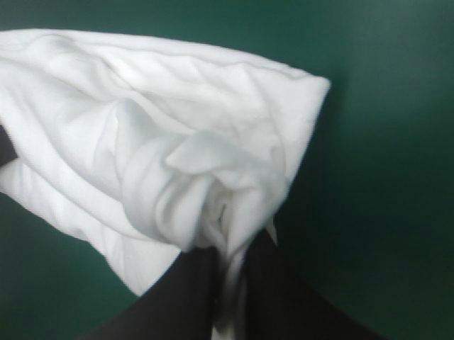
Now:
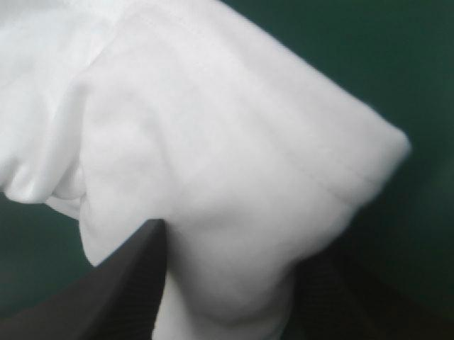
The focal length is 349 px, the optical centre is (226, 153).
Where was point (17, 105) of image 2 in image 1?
out of view
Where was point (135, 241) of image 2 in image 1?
on the gripper
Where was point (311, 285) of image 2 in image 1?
on the gripper
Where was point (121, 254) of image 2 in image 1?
on the gripper
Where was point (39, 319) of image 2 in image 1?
on the gripper
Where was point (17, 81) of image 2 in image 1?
out of view
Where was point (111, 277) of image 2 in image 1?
on the gripper
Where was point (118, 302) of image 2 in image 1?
on the gripper
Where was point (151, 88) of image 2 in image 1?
out of view
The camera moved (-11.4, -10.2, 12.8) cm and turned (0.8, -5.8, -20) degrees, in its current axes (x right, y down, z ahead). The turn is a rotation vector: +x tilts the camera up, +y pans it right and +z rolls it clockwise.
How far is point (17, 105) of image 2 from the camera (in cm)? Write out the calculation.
Same point in image 1: out of view, so can't triangulate
Depth ≈ 16.1 cm
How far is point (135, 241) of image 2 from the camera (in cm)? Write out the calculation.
Same point in image 1: it moves with the camera, so can't triangulate
Depth ≈ 10.0 cm
